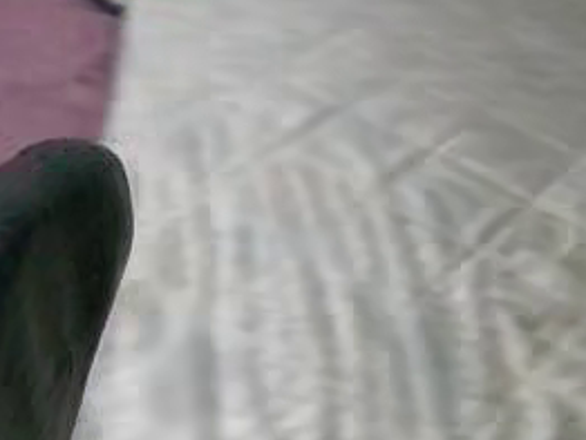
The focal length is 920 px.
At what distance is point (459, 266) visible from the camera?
0.670m

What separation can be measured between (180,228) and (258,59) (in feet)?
0.850

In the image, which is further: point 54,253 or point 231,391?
point 231,391

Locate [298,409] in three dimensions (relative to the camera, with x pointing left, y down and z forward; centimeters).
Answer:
(-0.4, 11.1, 55.1)

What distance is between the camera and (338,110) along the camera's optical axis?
0.814 m

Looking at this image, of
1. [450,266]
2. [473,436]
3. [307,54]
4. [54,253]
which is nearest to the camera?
[54,253]

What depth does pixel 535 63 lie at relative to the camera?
94.0 cm

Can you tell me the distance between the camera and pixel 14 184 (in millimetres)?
85

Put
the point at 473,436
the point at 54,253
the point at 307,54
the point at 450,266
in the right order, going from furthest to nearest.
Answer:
the point at 307,54, the point at 450,266, the point at 473,436, the point at 54,253

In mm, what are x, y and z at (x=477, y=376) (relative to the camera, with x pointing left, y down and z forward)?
(-119, 100, 590)

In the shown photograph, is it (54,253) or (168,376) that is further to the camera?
(168,376)

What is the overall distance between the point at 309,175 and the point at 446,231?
11.8 cm

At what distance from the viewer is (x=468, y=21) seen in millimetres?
994

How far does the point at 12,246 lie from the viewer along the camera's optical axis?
7.6 cm

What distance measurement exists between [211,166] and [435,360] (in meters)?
0.242

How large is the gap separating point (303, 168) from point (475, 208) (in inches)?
5.61

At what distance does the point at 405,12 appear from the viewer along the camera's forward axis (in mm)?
990

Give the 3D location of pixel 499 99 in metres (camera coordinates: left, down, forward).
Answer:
(-0.201, -0.118, 0.870)

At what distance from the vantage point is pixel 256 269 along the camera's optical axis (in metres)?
0.641

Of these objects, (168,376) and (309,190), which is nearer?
(168,376)

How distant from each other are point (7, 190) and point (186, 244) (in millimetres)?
568

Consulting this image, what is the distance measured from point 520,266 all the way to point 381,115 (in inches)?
8.26

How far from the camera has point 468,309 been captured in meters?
0.637
